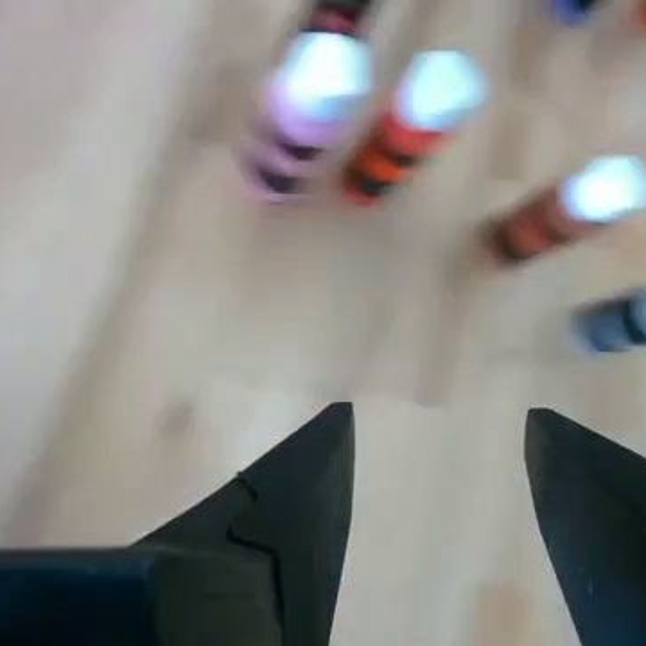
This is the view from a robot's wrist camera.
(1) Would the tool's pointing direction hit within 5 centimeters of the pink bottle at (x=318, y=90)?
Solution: No
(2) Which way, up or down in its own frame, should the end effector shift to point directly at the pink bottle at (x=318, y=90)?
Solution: Up
